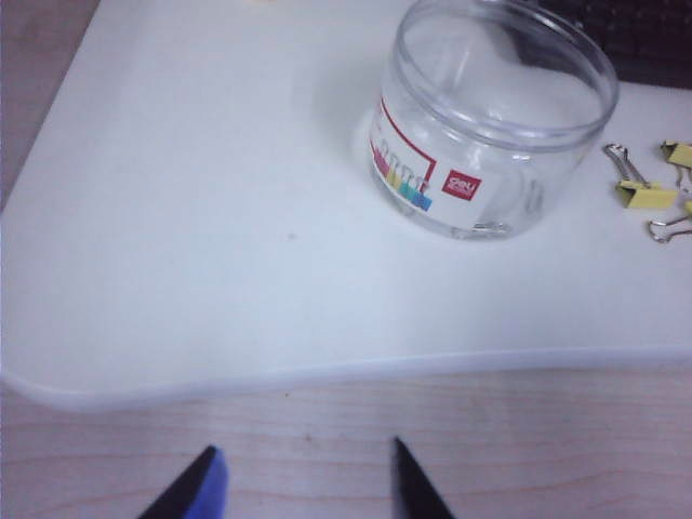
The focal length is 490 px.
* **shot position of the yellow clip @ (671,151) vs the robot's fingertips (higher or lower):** higher
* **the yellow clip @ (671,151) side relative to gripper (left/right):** right
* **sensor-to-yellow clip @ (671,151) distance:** 0.291 meters
